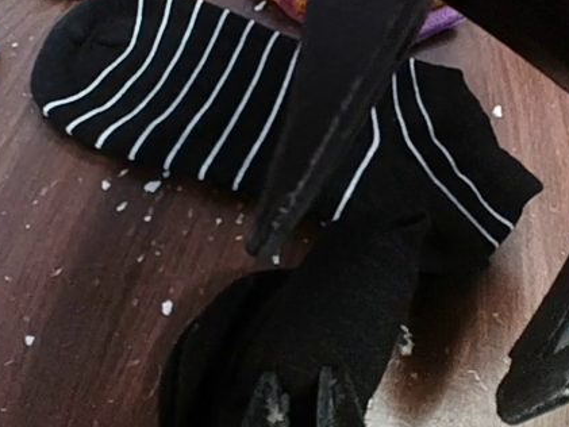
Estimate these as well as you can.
What is the remaining forward travel for the fingers to reach the striped sock at (166, 81)? Reply in plain English. The along-axis distance from the fingertips to the striped sock at (166, 81) works out to 3.7 inches.
For the hand to aim right at the striped sock at (166, 81), up or down according to its camera? Reply in plain English. To be aimed dead at the striped sock at (166, 81), I should move in my camera view up.
Camera view: the striped sock at (166, 81) left or right of the gripper? Reply in plain English. The striped sock at (166, 81) is positioned to the gripper's left.
